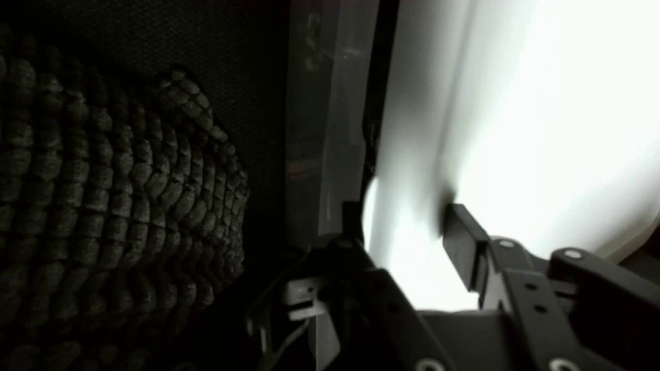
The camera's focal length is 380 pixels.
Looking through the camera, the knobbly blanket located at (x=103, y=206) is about 17.2 cm away.
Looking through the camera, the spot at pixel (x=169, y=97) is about 24.9 cm away.
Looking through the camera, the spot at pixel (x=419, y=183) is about 17.1 cm away.
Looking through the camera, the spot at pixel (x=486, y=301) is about 12.1 cm away.
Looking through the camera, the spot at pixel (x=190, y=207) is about 22.1 cm away.
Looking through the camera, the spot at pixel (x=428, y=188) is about 17.7 cm away.
